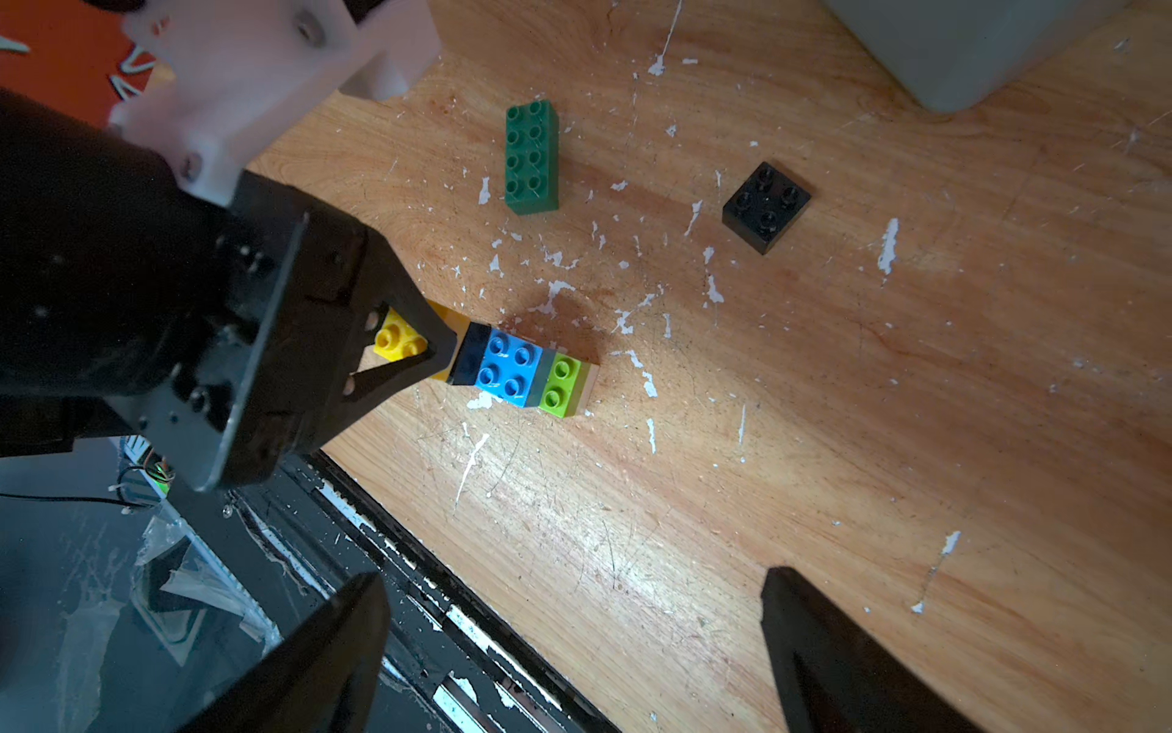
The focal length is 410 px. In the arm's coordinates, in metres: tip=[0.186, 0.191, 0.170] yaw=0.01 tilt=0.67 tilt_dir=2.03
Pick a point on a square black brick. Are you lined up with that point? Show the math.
Square black brick: at (771, 200)
Spot straight below the gripper: (663, 485)
Error right in the picture ≈ 0.063 m
Error up in the picture ≈ 0.145 m
Picture right, in the arm's axes = (cos(yaw), sin(yaw)) = (cos(0.01), sin(0.01)) = (1.000, 0.010)
Picture up, in the arm's axes = (-sin(yaw), cos(yaw)) = (-0.010, 1.000)
Move = error right × picture right + error up × picture up = 0.063 × (1.000, 0.010) + 0.145 × (-0.010, 1.000) = (0.062, 0.146) m
Goal = tip + move = (0.186, 0.191) + (0.062, 0.146) = (0.248, 0.337) m
Distance to move = √(0.062² + 0.146²) = 0.159 m
Lined up (within 0.02 m)? 0.159 ≥ 0.02, so no
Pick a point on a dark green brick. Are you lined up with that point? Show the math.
Dark green brick: at (531, 120)
Spot straight below the gripper: (663, 485)
Error right in the picture ≈ -0.079 m
Error up in the picture ≈ 0.220 m
Picture right, in the arm's axes = (cos(yaw), sin(yaw)) = (cos(0.01), sin(0.01)) = (1.000, 0.010)
Picture up, in the arm's axes = (-sin(yaw), cos(yaw)) = (-0.010, 1.000)
Move = error right × picture right + error up × picture up = -0.079 × (1.000, 0.010) + 0.220 × (-0.010, 1.000) = (-0.081, 0.219) m
Goal = tip + move = (0.186, 0.191) + (-0.081, 0.219) = (0.105, 0.410) m
Distance to move = √((-0.081)² + 0.219²) = 0.233 m
Lined up (within 0.02 m)? 0.233 ≥ 0.02, so no
